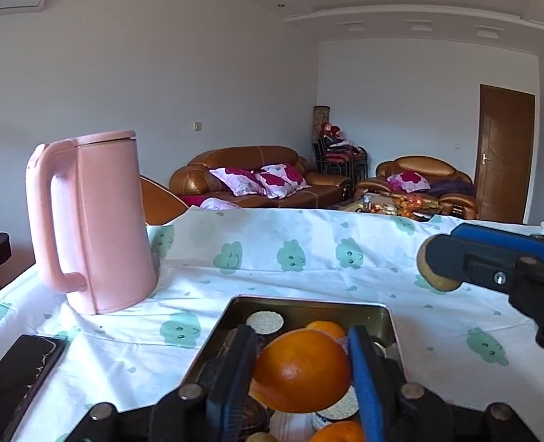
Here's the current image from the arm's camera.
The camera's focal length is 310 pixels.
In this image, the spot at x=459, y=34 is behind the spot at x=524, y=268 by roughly 2.99 m.
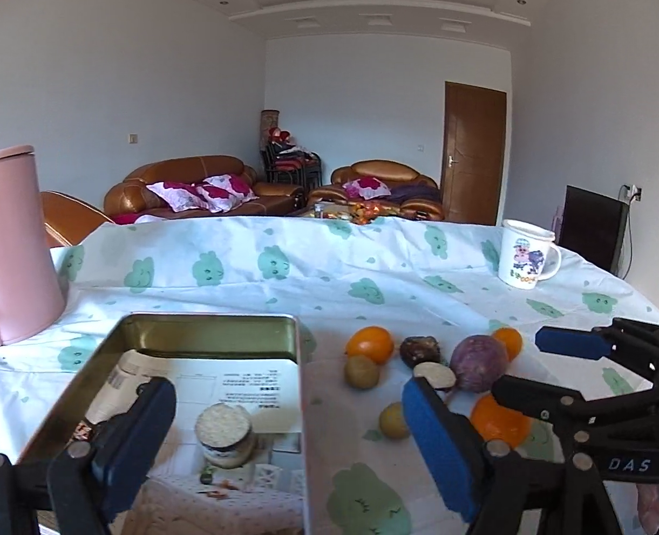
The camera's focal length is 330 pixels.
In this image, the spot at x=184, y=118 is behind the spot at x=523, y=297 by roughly 2.54 m.
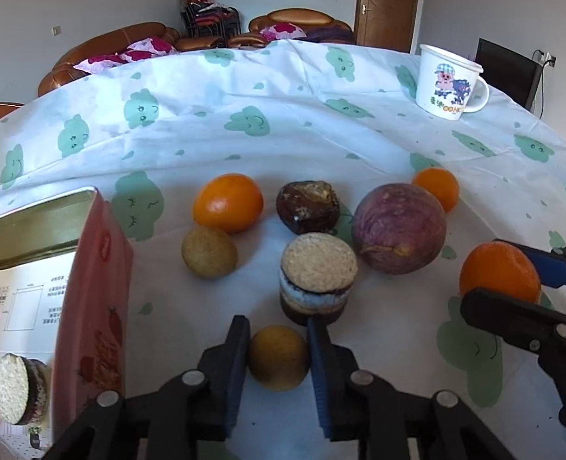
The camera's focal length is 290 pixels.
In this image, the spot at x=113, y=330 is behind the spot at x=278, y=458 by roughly 0.02 m.
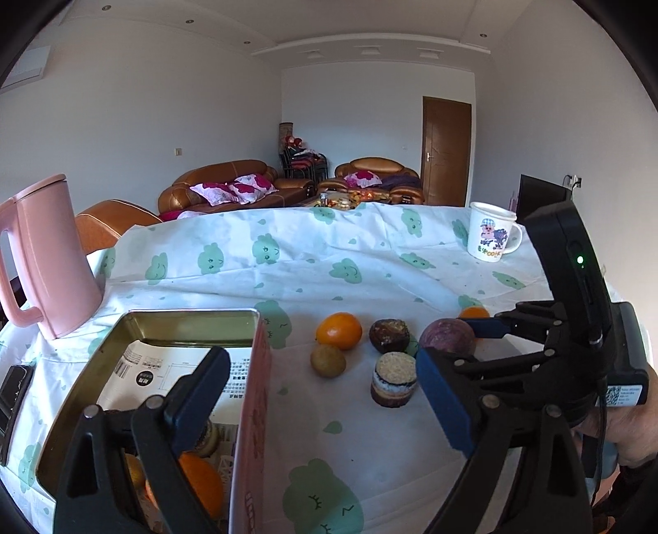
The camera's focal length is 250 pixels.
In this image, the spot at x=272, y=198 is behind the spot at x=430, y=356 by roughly 2.69 m.
